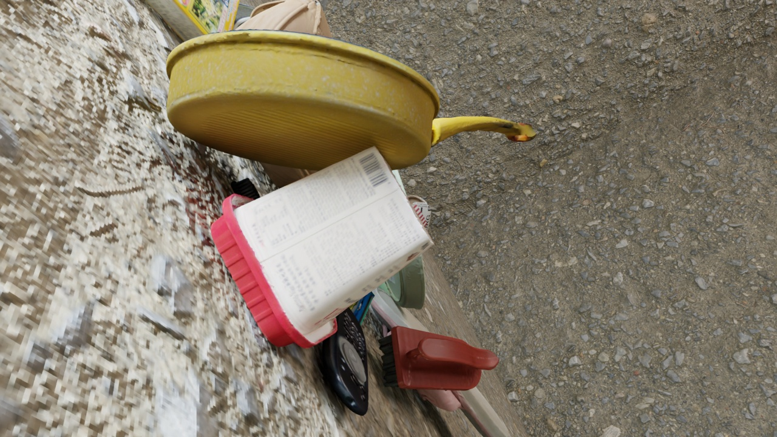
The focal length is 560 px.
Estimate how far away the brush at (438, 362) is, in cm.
60.9
